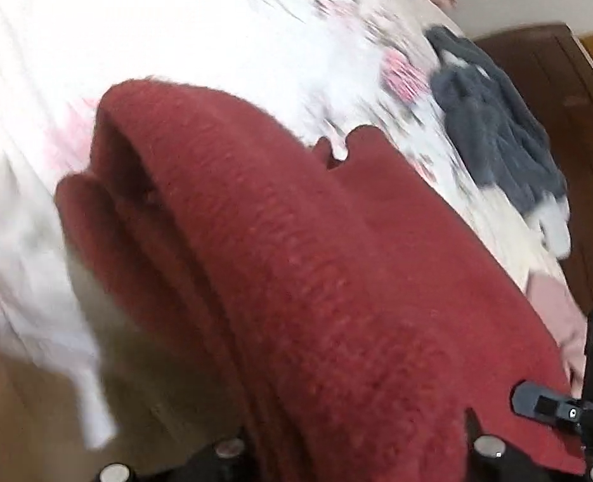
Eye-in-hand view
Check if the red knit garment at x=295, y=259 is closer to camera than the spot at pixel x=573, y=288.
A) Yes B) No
A
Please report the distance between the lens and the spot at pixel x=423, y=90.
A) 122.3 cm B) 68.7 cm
B
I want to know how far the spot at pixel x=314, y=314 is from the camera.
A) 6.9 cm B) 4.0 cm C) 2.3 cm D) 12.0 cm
A
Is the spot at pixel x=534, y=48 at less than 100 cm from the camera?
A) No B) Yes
A
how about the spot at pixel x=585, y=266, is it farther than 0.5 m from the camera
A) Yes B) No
A
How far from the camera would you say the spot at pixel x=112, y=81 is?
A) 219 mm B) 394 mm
A
